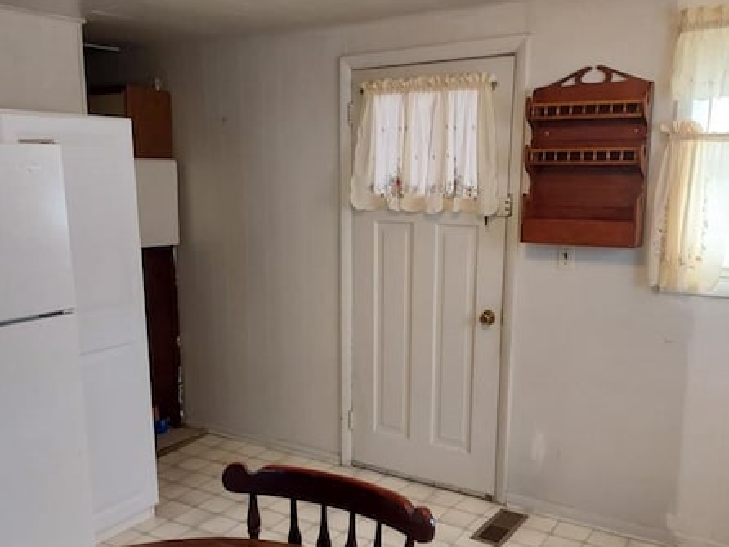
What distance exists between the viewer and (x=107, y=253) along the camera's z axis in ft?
9.67

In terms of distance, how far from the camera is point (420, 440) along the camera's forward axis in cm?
355

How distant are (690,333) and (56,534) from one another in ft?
8.01

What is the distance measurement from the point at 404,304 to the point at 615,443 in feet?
3.77

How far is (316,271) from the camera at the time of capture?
3.76 metres

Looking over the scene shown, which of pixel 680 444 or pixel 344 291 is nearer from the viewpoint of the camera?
pixel 680 444

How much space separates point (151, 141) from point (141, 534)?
2.08 meters

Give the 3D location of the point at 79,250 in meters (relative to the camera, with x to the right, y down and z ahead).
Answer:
(-1.12, -0.09, 2.85)

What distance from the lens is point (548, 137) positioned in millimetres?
2963

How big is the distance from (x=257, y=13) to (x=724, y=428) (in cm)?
260

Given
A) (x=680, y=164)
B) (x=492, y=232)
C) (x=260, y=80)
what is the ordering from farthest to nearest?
(x=260, y=80) → (x=492, y=232) → (x=680, y=164)

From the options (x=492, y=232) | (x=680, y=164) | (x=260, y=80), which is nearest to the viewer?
(x=680, y=164)

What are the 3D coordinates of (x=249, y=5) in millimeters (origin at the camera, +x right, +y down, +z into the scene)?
(-481, -1115, 3090)

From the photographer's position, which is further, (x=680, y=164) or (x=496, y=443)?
(x=496, y=443)

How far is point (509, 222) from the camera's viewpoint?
317cm

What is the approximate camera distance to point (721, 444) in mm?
2762

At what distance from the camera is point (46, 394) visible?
2.39 meters

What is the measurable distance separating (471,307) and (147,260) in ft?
6.38

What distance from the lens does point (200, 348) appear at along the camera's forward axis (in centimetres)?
431

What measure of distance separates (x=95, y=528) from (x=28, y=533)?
0.61m

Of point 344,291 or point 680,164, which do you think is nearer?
point 680,164

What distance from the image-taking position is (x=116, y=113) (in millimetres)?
3883

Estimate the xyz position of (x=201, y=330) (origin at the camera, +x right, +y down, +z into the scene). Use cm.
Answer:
(-97, 34, 427)
